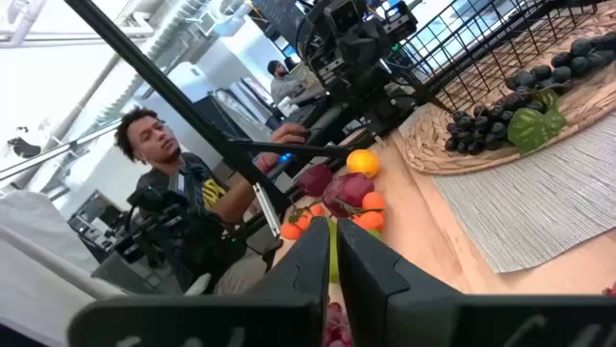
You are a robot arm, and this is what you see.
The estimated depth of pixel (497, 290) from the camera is 275 mm.
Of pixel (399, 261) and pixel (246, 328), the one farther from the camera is pixel (399, 261).
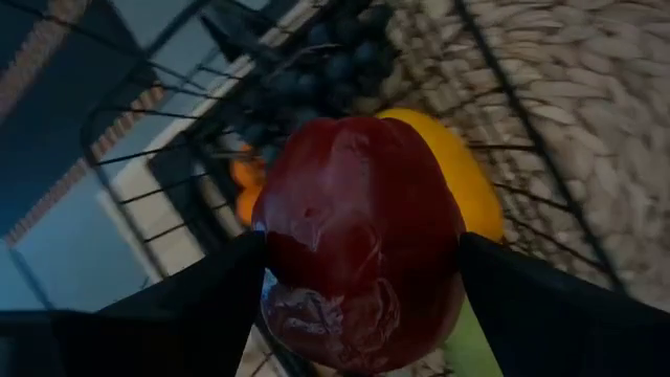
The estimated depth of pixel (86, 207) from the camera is 1551 mm.
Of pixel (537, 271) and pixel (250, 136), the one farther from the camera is pixel (250, 136).
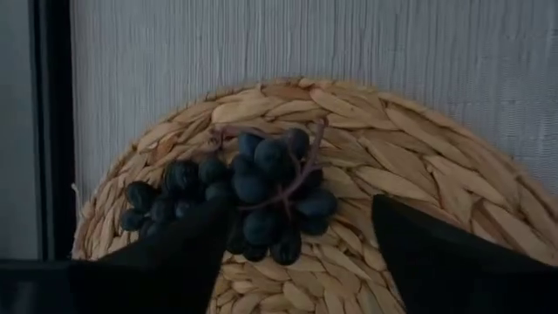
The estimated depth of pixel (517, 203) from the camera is 147 mm.
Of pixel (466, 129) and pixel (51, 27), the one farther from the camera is pixel (51, 27).
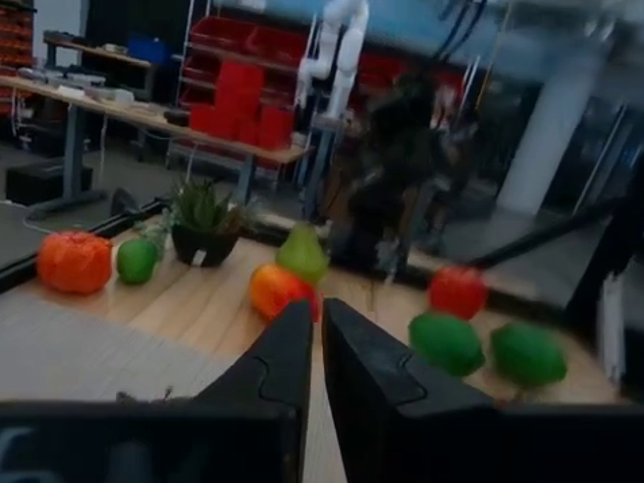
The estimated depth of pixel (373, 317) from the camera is 598 mm.
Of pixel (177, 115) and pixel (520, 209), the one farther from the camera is pixel (520, 209).
